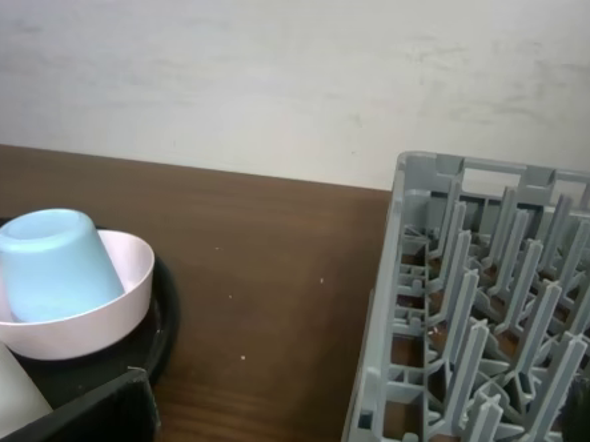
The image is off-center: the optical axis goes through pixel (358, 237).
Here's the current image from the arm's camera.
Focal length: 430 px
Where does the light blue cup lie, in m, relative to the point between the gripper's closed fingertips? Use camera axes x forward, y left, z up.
0.187, 0.197, 0.011
